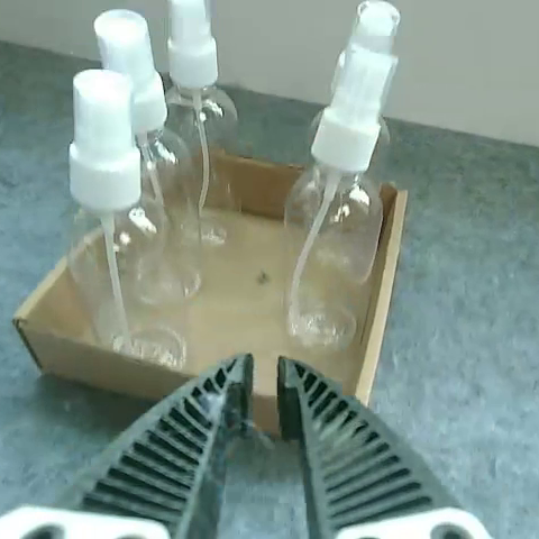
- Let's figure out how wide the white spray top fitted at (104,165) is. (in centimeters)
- Roughly 1.8 cm.
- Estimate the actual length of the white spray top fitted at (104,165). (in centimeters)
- Looks like 4.4 cm.
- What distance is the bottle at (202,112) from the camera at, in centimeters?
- Estimated at 24.9 cm.
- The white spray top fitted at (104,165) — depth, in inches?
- About 6.4 in.
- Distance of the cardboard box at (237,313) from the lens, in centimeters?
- It's roughly 27.2 cm from the lens.
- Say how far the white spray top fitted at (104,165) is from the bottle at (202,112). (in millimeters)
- Somewhere around 99 mm.
